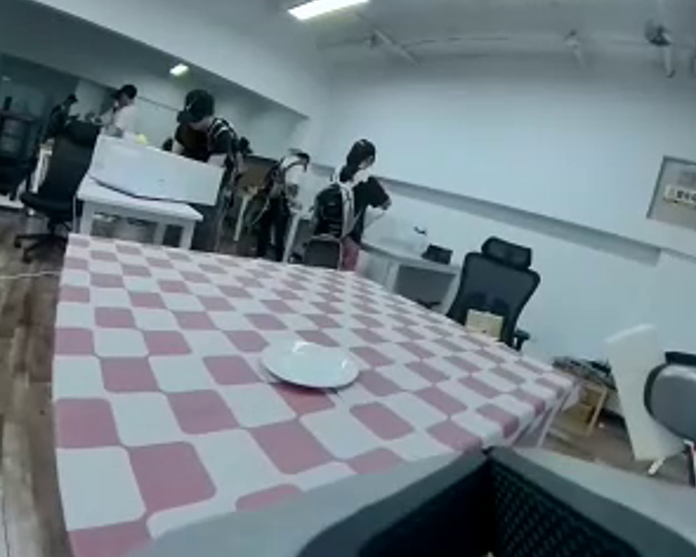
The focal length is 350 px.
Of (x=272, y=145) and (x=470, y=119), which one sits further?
(x=272, y=145)

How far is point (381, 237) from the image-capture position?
11.631ft

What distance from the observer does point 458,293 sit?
86.94 inches

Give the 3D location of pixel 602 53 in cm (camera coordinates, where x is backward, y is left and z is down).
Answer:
(-236.9, -216.0, -215.5)

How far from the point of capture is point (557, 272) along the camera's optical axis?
2.685 meters

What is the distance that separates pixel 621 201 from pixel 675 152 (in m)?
0.628

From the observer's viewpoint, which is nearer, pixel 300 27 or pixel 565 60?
pixel 565 60

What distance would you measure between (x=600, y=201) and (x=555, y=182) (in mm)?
454

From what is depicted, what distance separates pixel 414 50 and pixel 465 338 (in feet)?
14.007

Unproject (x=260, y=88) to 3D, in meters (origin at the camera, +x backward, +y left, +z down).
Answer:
(-4.784, 1.304, -2.558)

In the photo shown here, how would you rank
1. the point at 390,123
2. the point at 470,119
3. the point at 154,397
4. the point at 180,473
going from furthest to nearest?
the point at 390,123 > the point at 470,119 > the point at 154,397 > the point at 180,473

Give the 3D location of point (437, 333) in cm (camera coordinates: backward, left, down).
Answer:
(-93.9, -23.7, 15.2)

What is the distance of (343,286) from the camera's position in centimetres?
122.7

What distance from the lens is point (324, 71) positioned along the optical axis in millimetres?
5162

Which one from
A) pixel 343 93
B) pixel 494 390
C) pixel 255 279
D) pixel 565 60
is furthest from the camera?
pixel 343 93

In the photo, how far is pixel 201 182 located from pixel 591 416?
306.0cm

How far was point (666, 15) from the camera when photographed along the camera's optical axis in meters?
1.605

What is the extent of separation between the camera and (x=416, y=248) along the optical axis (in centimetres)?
326.2

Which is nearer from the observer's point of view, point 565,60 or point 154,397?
point 154,397

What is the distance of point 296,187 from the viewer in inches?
189.09

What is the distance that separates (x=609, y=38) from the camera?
81.72 inches

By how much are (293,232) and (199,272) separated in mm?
3845

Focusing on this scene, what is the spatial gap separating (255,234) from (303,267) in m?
4.015
